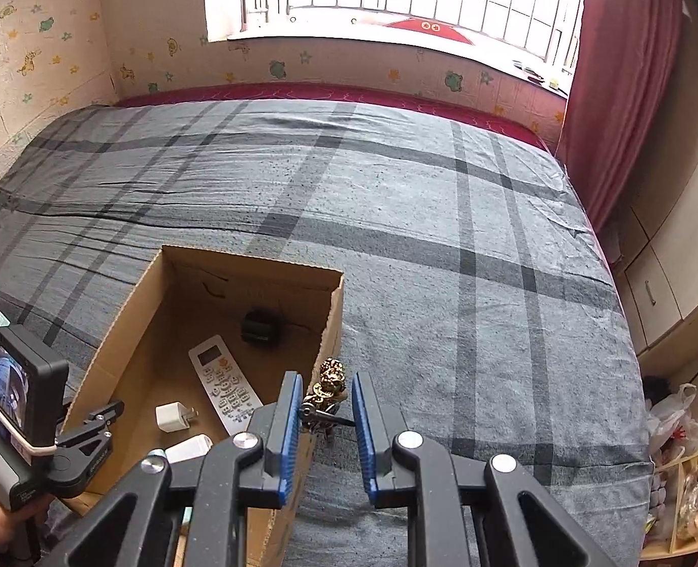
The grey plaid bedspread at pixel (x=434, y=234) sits 505 mm from the camera.
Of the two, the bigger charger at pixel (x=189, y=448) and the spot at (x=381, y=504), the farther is the bigger charger at pixel (x=189, y=448).
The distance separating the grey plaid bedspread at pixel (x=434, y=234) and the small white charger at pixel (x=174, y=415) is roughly 459 mm.
